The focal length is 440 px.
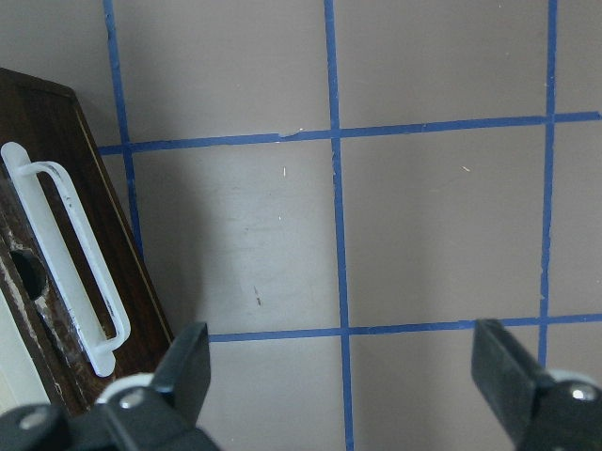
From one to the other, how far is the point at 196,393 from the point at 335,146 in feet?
1.306

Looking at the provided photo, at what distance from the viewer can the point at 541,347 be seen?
1.748 ft

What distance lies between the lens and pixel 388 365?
54.1 centimetres

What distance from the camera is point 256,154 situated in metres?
0.499

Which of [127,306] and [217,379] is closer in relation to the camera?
[127,306]

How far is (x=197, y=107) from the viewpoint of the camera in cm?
49.1

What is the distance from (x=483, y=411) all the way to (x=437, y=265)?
20.0 centimetres

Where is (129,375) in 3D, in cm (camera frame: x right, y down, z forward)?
(-17.1, 14.4, 41.9)

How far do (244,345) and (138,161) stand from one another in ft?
0.825

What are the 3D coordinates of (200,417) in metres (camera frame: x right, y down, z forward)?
(-0.137, 0.246, 0.558)

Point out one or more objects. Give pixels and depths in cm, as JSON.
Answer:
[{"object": "handle", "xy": [66, 257], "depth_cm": 36.3}]

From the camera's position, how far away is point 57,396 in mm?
321

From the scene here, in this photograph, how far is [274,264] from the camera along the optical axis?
1.710 ft

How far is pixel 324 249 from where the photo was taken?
1.696 feet

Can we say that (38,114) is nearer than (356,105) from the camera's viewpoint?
Yes

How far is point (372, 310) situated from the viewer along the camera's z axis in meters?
0.529

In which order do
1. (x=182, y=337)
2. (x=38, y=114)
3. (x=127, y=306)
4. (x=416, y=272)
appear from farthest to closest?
(x=416, y=272) > (x=127, y=306) > (x=38, y=114) > (x=182, y=337)

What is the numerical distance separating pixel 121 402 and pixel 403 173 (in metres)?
0.440
